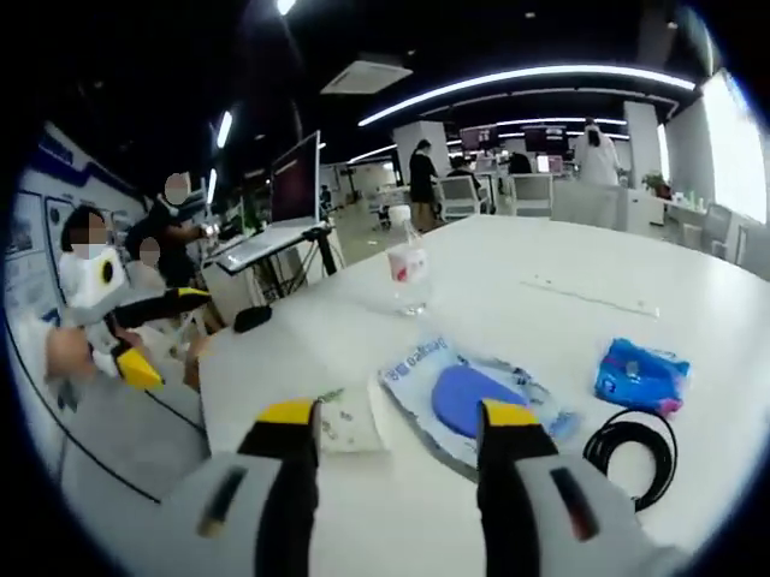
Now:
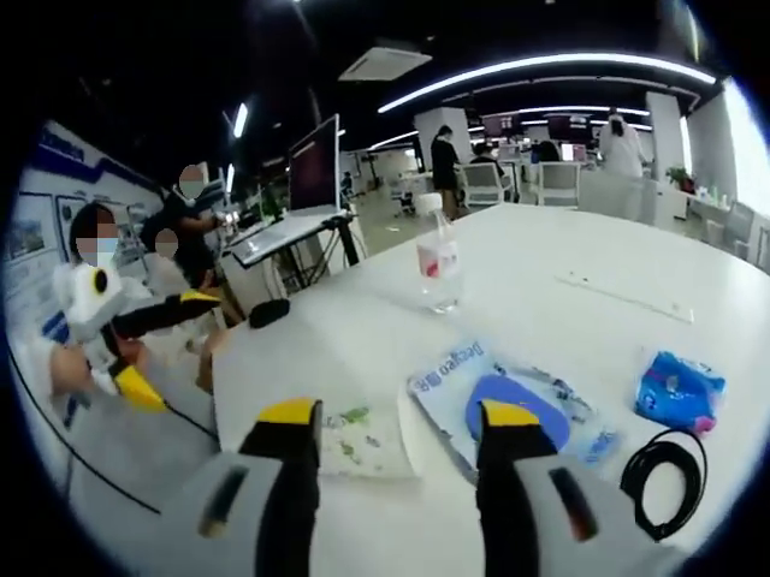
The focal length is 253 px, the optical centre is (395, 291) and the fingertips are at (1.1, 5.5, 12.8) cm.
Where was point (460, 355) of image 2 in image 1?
[426, 348]
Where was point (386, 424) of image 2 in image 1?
[358, 405]
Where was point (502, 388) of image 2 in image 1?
[465, 377]
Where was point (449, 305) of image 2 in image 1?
[418, 308]
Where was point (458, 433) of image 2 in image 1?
[424, 415]
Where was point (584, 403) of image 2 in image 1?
[542, 387]
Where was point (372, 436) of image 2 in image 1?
[345, 412]
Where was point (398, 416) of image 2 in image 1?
[369, 400]
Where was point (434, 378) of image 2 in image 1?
[403, 368]
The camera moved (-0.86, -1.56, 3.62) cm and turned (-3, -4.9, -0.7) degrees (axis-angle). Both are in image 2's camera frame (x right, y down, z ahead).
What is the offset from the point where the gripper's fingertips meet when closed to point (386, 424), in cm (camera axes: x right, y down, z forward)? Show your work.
Match in image 1: (358, 405)
Lens distortion: too large to triangulate
Estimated depth ≈ 16.3 cm
Right of the camera ≈ -0.6 cm
Down from the camera ≈ 9.6 cm
Offset = (right, down, depth) − fingertips = (-0.6, 9.6, 16.3) − (1.1, 5.5, 12.8) = (-1.7, 4.1, 3.5) cm
If I closed now, would that point be between the fingertips? no
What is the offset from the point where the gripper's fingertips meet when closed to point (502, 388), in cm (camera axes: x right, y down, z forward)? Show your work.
Match in image 1: (465, 377)
Lens distortion: too large to triangulate
Estimated depth ≈ 22.2 cm
Right of the camera ≈ 10.6 cm
Down from the camera ≈ 9.7 cm
Offset = (right, down, depth) − fingertips = (10.6, 9.7, 22.2) − (1.1, 5.5, 12.8) = (9.5, 4.2, 9.4) cm
If I closed now, would that point be between the fingertips? no
